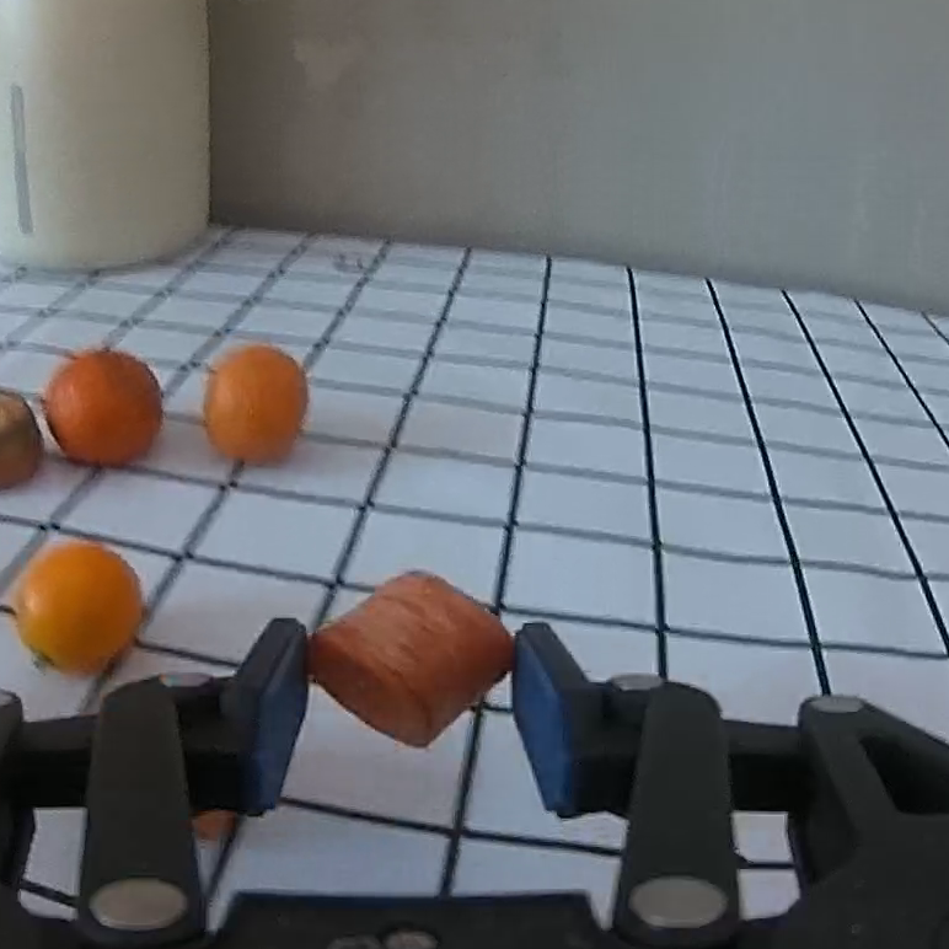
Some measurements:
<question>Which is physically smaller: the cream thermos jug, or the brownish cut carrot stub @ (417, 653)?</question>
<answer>The brownish cut carrot stub</answer>
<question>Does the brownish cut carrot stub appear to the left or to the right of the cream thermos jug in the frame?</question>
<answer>Right</answer>
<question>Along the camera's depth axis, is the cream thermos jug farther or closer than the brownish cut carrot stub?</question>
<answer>Farther</answer>
